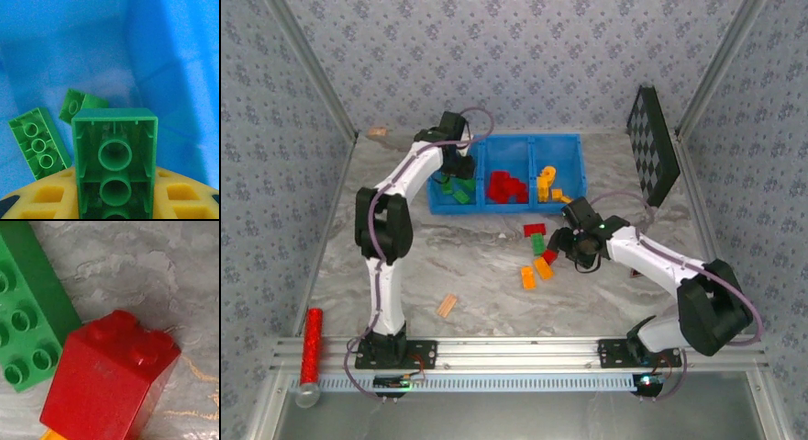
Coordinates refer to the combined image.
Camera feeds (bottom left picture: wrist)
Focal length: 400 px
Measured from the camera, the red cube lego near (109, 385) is 0.129 m away.
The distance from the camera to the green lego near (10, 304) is 0.155 m.
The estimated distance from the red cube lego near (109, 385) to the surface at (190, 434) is 0.048 m.
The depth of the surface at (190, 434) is 0.155 m.
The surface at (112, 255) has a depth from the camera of 0.151 m.
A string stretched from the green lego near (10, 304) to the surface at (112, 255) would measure 0.043 m.
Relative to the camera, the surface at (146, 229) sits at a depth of 0.142 m.
